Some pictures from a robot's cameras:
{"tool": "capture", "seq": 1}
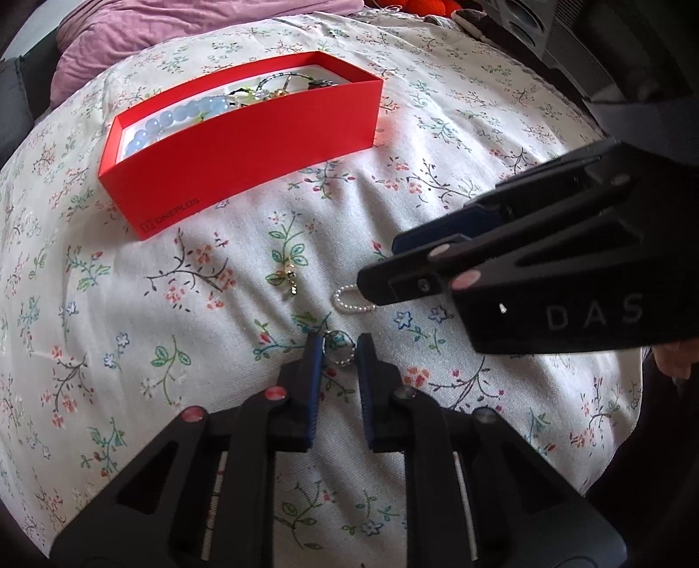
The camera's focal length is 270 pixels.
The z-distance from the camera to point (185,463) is 0.046 m.
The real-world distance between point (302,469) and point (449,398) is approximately 0.071 m.
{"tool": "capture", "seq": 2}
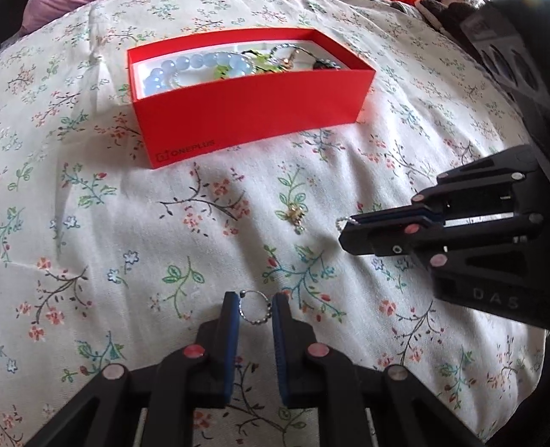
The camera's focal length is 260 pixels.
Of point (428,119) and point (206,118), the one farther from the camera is point (428,119).
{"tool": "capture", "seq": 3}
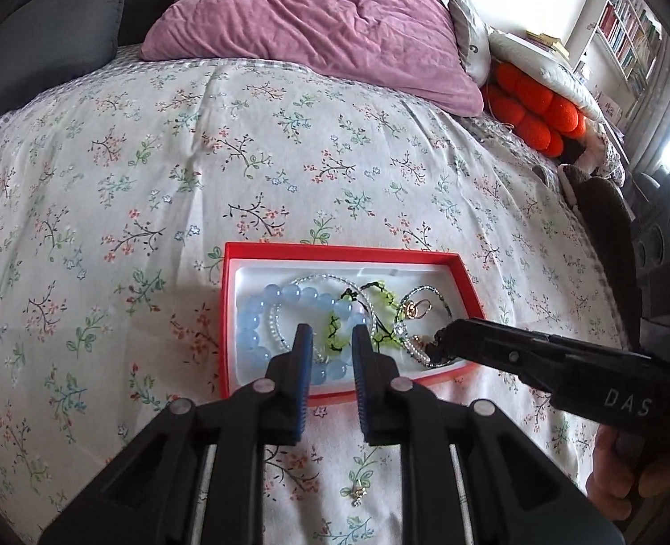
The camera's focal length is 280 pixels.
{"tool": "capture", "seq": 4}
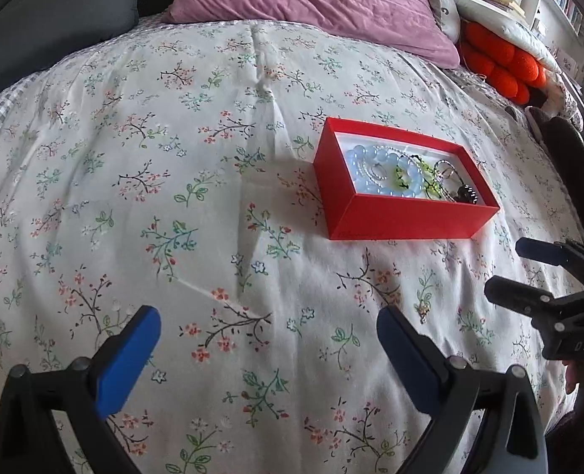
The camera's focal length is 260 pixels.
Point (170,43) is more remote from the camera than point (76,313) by 0.169 m.
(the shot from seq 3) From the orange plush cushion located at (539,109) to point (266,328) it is 0.930 m.
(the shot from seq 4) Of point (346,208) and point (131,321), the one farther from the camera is point (346,208).
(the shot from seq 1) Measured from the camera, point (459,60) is 0.315 m away.
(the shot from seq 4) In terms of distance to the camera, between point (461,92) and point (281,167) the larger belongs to point (461,92).
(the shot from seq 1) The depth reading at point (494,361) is 0.112 m.
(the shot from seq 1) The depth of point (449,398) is 0.105 m.
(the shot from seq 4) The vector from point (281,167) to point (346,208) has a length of 0.089 m.
